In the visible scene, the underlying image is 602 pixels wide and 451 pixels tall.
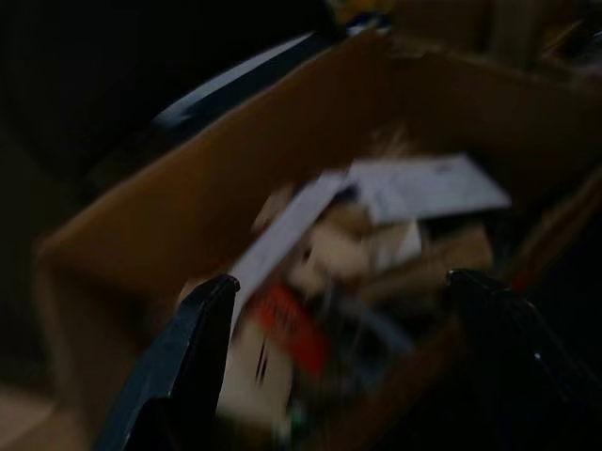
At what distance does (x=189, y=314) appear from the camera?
82 millimetres

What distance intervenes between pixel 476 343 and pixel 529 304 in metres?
0.01

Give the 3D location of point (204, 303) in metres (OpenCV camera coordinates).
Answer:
(-0.022, 0.017, 0.085)

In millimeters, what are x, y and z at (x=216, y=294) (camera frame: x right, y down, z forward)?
(-21, 16, 90)

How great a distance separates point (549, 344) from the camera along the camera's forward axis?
0.232ft

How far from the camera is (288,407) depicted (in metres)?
0.24

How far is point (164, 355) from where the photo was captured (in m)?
0.07

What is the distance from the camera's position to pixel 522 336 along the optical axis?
0.07 metres

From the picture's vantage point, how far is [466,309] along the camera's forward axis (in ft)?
0.32

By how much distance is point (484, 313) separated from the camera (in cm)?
8.9

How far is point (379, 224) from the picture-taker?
11.18 inches

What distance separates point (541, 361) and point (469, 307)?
2.8 cm

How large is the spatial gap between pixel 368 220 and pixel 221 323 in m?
0.21

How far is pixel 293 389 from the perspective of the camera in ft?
0.82

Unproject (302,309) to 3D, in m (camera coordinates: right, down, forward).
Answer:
(-0.002, 0.058, 0.262)
